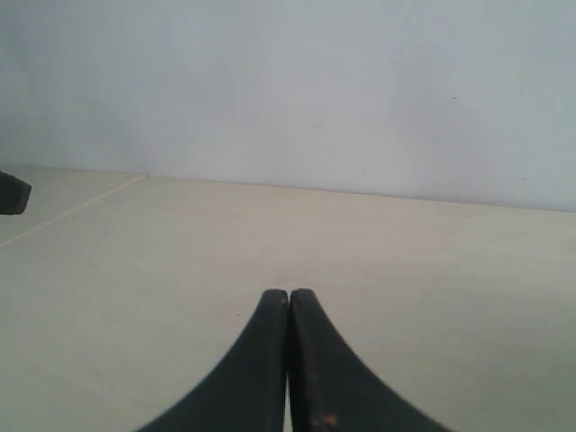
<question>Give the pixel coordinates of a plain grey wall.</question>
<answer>column 314, row 90</answer>
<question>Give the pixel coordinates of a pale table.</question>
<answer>column 431, row 270</answer>
